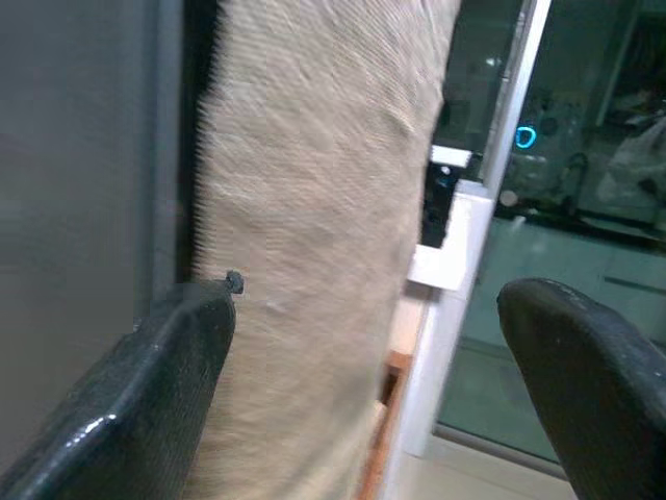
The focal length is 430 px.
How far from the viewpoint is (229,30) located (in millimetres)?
102

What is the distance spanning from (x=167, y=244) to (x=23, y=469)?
0.243 feet

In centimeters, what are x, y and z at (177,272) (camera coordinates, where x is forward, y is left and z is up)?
(12.0, 4.5, -0.6)

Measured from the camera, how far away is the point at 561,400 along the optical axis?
76mm

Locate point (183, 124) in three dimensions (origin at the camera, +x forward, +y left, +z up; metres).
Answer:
(0.107, 0.039, 0.032)

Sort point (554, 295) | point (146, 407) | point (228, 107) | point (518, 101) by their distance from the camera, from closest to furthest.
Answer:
point (146, 407) → point (554, 295) → point (228, 107) → point (518, 101)

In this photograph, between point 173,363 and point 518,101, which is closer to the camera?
point 173,363

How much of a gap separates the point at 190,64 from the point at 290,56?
0.025 m

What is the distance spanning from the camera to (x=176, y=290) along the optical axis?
84 millimetres

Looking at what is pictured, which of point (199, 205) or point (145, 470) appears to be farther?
point (199, 205)

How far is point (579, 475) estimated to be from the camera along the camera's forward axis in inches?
2.83

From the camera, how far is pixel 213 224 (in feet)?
0.380

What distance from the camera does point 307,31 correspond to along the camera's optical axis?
0.110 metres

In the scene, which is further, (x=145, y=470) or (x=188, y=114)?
(x=188, y=114)

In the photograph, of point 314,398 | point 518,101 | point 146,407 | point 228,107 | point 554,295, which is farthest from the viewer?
point 518,101

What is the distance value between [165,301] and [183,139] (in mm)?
49

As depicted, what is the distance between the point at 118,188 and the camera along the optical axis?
0.391 ft

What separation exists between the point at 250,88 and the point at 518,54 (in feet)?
3.408

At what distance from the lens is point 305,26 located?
10.9 centimetres

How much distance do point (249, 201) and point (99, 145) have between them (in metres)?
0.046

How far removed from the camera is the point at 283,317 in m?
0.137

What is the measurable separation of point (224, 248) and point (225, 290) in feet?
0.089

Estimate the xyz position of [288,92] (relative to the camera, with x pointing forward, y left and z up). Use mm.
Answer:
(112, 13, 42)
